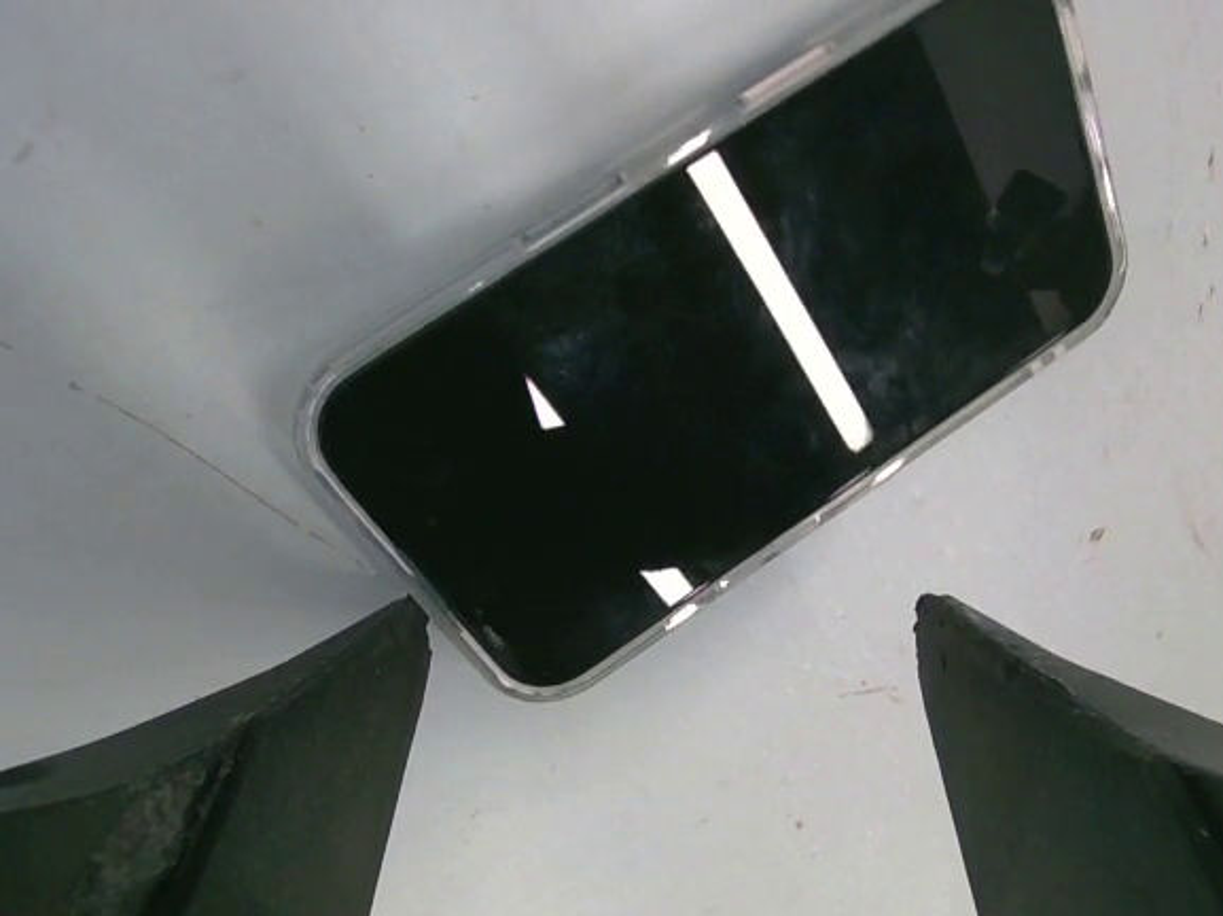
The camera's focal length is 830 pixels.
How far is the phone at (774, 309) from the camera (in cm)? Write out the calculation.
Actual size ~ 15.3 cm
Opposite edges: (400, 568), (1088, 93)
Apparent size = sqrt((1088 - 400)**2 + (568 - 93)**2) = 836 px
Distance = focal length * actual size / apparent size = 830 * 15.3 / 836 = 15.2 cm
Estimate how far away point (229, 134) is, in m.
0.115
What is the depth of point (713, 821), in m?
0.198
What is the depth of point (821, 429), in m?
0.158
